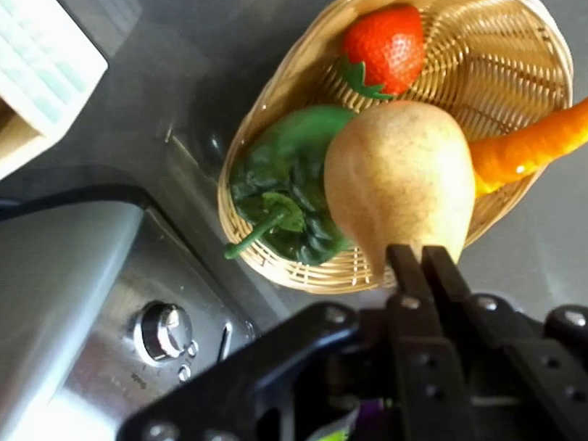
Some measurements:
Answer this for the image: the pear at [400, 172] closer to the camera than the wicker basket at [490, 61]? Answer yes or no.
yes

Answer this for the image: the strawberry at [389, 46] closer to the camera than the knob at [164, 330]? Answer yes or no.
yes

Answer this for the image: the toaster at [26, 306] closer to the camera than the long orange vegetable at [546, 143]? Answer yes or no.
no

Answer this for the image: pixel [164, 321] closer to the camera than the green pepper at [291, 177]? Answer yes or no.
no

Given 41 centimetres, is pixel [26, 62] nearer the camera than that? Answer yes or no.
yes

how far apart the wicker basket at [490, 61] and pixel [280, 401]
26.4 centimetres or so.

